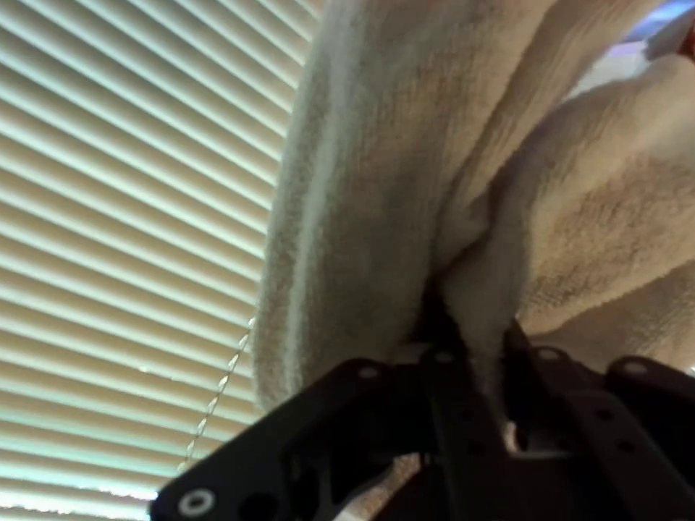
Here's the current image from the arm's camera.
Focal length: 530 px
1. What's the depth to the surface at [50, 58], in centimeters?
About 36.7 centimeters
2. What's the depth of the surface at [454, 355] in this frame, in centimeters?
About 12.7 centimeters
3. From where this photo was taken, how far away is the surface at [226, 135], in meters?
About 0.437 meters
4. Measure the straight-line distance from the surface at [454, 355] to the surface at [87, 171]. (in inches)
About 13.9 inches
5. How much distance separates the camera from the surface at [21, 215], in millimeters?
About 380 millimeters
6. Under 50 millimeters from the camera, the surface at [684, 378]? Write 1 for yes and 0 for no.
0
